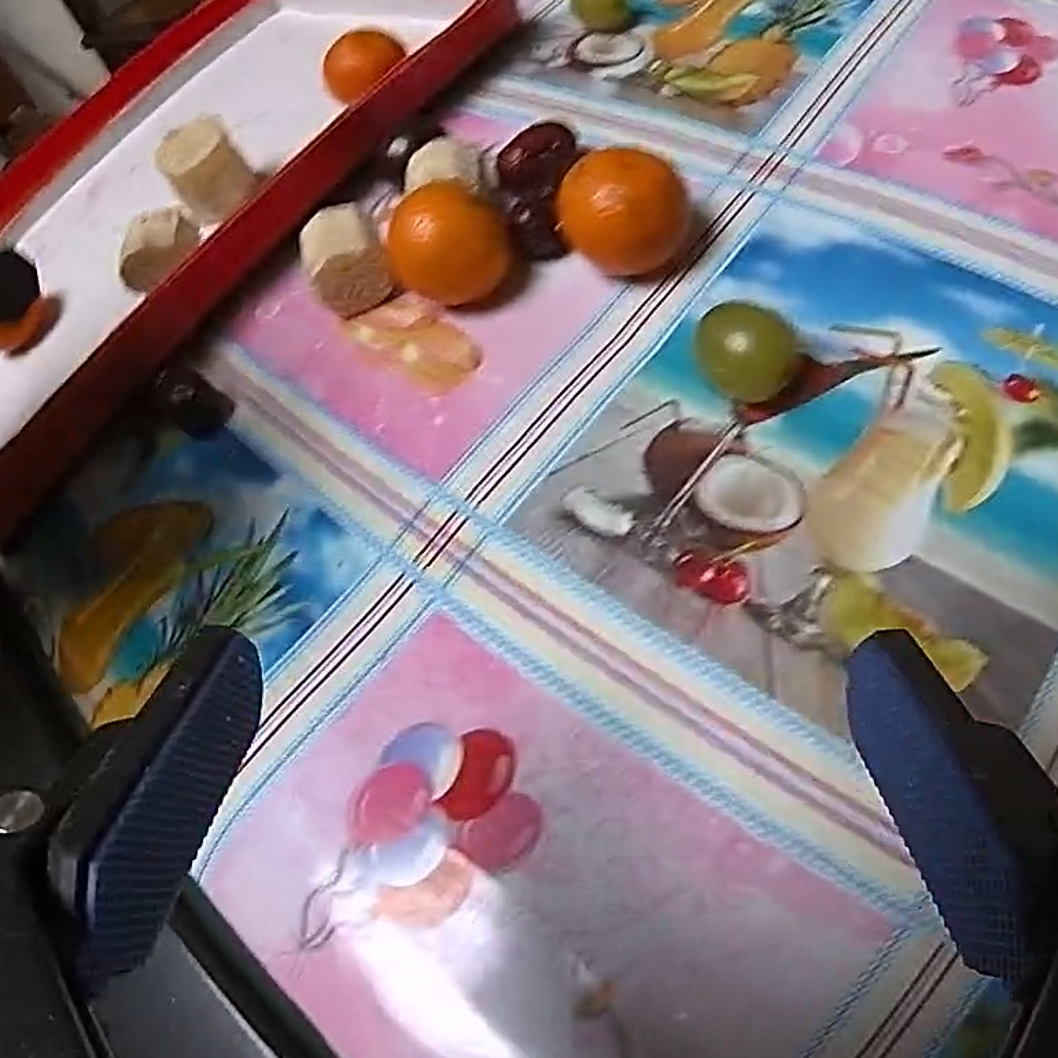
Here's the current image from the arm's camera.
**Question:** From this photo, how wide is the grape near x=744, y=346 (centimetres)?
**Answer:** 2.5 cm.

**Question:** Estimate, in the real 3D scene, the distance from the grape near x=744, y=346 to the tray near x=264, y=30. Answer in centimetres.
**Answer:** 36.9 cm.

